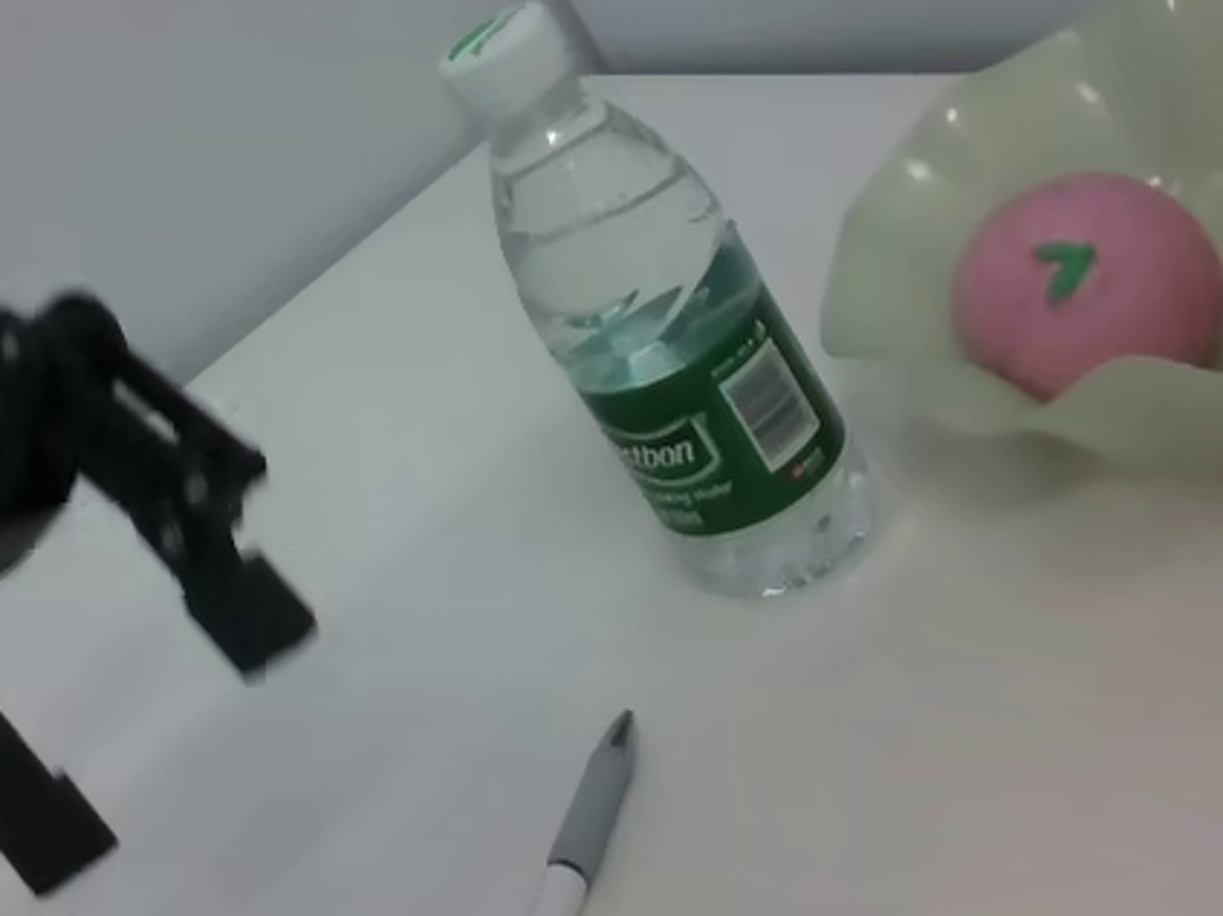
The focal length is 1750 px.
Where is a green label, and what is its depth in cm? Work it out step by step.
Position in the image: (698, 446)
Opposite edges: (638, 481), (814, 376)
Apparent span = √((814 − 638)² + (481 − 376)²) = 205 px
Physical span ≈ 5.5 cm
Depth = focal length × physical span / apparent span = 1750 × 5.5 / 205 = 47.0 cm
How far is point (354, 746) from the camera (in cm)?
55.5
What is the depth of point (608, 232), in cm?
44.6
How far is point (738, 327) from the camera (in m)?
0.46
